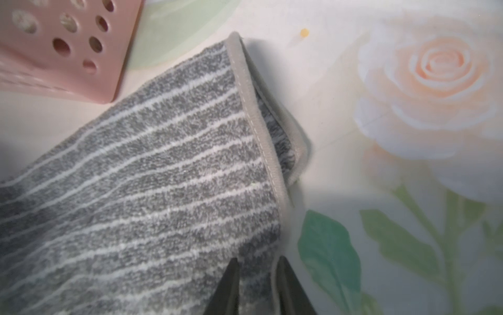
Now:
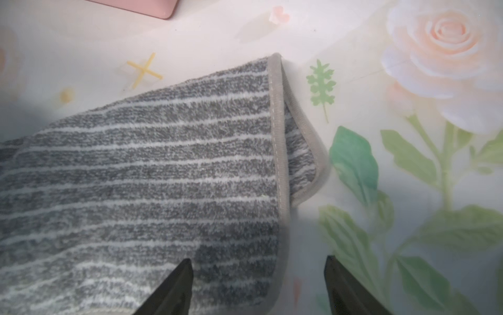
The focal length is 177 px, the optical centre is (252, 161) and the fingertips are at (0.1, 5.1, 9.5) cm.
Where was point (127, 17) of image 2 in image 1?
[73, 108]
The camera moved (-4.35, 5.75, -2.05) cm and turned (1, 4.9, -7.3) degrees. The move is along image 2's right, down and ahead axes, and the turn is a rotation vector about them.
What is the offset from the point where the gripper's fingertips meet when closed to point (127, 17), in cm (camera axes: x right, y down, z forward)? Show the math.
Match in image 1: (73, 108)
Lens distortion: small
Corrected for the turn = (73, 108) rotated by (-1, -4.9, 7.3) degrees = (50, 81)
Disparity in x = 50 − 127 = -77 px
Pixels from centre = 50 − 252 = -202 px
Depth = (focal length × move right − pixels from centre × move ahead) / disparity = (177 × (-4.35) − (-202) × (-2.05)) / (-77) = (-769.95 − 414.1) / (-77) = -1184.05 / (-77) = 15.4 cm
Right of the camera ≈ -11.0 cm
Down from the camera ≈ -11.7 cm
From the fingertips = (right, down, depth) − fingertips = (-11.0, -11.7, 15.4) − (0.1, 5.1, 9.5) = (-11.1, -16.8, 5.9) cm
If I closed now, would that point be between the fingertips? no
